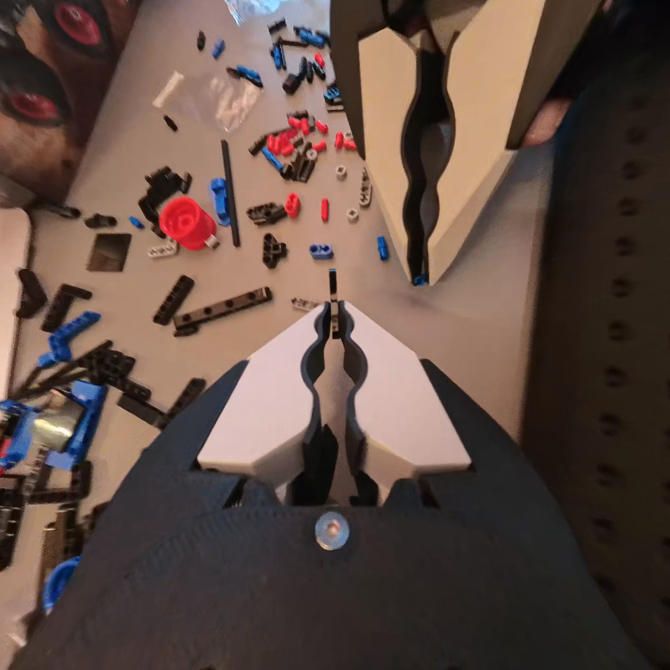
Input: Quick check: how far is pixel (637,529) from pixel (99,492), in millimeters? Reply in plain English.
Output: The distance of pixel (637,529) from pixel (99,492) is about 286 millimeters.
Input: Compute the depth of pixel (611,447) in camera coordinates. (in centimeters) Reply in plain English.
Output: The estimated depth of pixel (611,447) from the camera is 12.2 centimeters.
